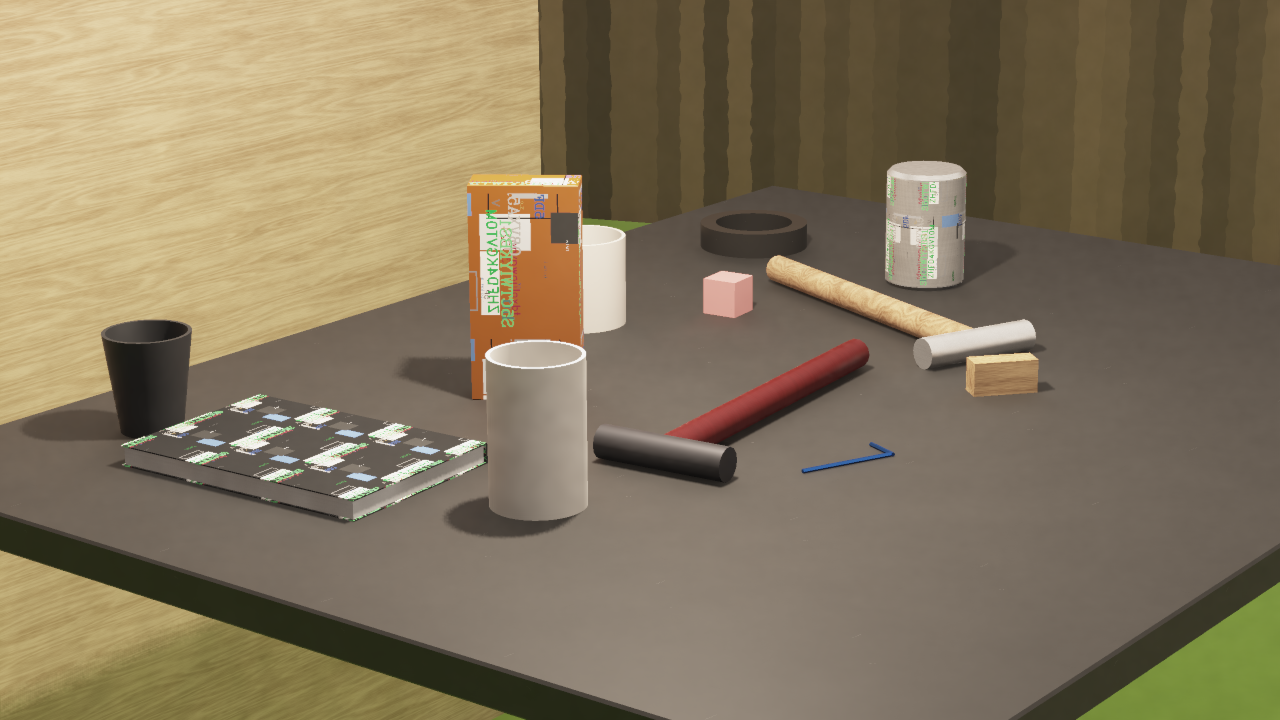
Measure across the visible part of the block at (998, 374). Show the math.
Physical size ≈ 6.0 cm
Opposite edges: (966, 377), (1037, 372)
Size in pixels = √((1037 - 966)² + (377 - 372)²) = 71 px
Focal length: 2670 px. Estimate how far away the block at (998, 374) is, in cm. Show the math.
Distance = focal length × physical size / size in pixels = 2670 × 6.0 / 71 = 225.6 cm
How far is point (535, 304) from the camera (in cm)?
214.6
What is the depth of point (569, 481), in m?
1.894
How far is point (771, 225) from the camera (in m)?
2.694
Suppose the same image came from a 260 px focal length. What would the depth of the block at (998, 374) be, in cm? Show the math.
Distance = focal length × physical size / size in pixels = 260 × 6.0 / 71 = 22.0 cm
